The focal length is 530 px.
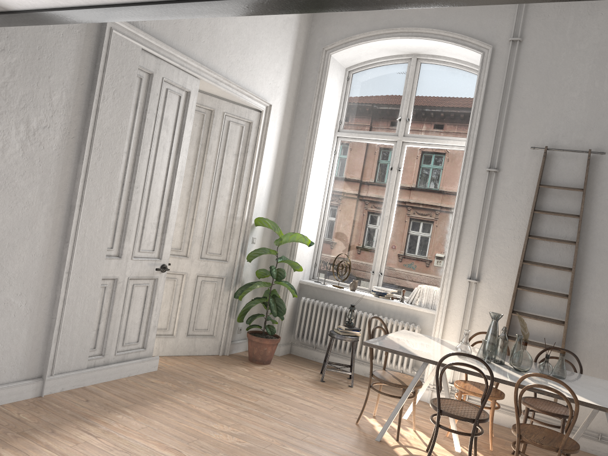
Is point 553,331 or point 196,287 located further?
point 196,287

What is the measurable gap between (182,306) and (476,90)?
3.88m

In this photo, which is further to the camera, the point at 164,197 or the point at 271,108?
the point at 271,108

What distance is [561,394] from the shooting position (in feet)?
11.2

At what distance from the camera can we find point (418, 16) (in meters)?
5.95

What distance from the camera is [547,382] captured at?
3875 mm

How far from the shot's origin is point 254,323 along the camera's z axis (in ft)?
21.4

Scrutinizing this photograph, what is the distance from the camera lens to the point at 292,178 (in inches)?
258

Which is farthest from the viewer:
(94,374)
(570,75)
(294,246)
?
(294,246)

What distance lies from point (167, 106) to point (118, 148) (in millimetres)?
699

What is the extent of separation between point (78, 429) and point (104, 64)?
2.65 metres

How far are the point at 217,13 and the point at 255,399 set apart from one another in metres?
3.45

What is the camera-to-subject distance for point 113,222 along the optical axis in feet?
14.4

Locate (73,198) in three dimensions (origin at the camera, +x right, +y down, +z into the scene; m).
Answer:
(-1.73, -0.26, 3.96)

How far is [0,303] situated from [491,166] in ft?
15.0

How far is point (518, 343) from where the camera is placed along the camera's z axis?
4.26m

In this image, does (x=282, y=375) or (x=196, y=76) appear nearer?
(x=196, y=76)

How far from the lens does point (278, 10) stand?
2165mm

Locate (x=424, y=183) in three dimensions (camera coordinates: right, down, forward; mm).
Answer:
(1443, -590, 6290)

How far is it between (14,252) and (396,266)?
416 centimetres

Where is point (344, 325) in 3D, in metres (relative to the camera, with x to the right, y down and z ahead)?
(0.45, 1.03, 5.84)

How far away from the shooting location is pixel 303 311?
21.1ft

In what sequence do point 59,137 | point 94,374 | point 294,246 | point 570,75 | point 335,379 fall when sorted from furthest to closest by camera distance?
point 294,246 → point 335,379 → point 570,75 → point 94,374 → point 59,137
